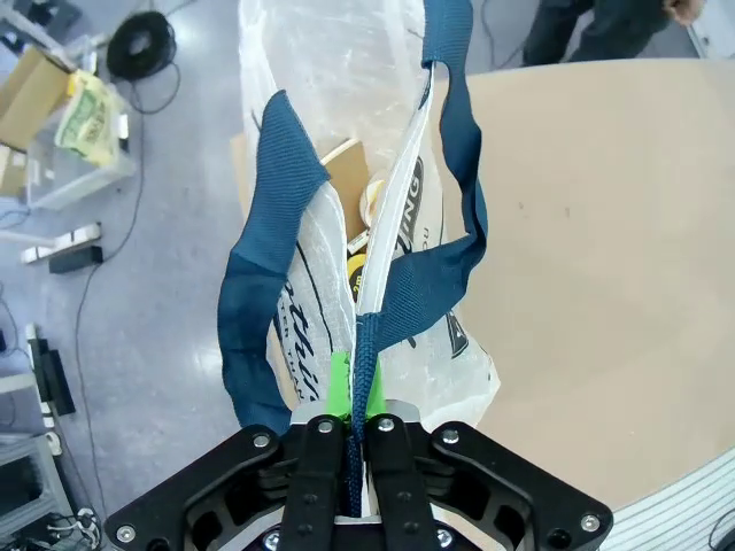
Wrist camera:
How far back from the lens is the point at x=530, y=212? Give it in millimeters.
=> 457 mm
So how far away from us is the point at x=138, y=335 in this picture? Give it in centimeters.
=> 141.6 cm
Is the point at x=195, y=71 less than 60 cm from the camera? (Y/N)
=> N
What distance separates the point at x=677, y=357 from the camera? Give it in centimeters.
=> 43.4 cm
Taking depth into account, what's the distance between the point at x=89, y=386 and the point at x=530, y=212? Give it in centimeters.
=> 174.6 cm
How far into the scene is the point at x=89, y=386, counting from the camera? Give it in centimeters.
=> 143.1 cm
